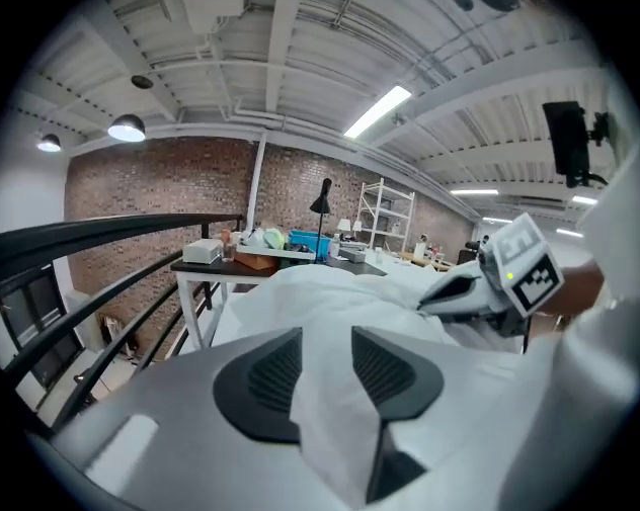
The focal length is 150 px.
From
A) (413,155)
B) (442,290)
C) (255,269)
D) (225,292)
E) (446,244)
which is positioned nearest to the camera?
(442,290)

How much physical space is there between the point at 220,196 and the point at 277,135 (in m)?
1.549

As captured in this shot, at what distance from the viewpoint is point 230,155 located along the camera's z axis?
2.226 m

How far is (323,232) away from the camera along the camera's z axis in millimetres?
3085

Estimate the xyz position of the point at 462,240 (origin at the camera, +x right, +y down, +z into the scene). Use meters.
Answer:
(5.859, -0.613, 4.936)

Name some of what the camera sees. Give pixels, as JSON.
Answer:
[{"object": "white pillowcase", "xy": [328, 402]}]

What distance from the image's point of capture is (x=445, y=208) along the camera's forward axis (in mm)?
4201

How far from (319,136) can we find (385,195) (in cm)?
183.2

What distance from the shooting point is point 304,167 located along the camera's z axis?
2681 millimetres

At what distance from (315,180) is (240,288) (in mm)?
2329

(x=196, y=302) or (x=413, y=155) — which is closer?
(x=196, y=302)

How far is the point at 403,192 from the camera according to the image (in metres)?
3.510

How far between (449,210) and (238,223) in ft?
20.588

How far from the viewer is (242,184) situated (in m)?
2.431

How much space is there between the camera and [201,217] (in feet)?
3.128

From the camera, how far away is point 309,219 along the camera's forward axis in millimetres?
2938

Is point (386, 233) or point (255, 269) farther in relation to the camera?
point (386, 233)

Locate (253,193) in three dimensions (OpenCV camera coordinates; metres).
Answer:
(-1.135, -1.055, 2.398)
